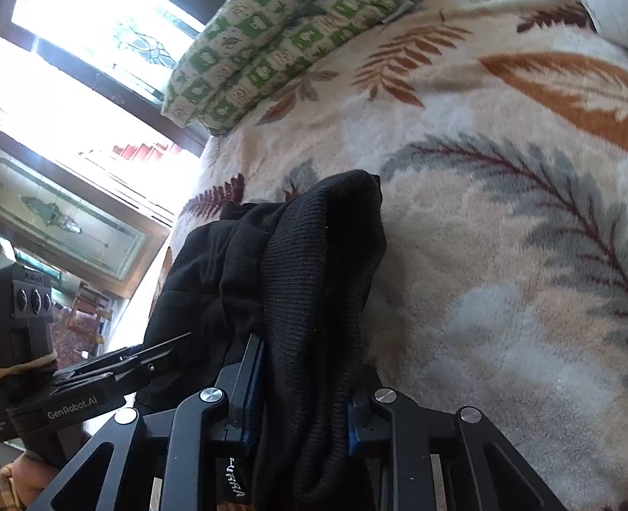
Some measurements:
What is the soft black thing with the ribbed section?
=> a folded garment
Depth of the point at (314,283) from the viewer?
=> 3.5 in.
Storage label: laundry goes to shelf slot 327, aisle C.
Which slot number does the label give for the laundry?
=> slot 327
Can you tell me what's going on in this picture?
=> A black gripper is at a folded dark garment on a bed with a leaf-patterned cover, with bright windows or doors in the background.
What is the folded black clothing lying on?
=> a leaf-patterned bed cover
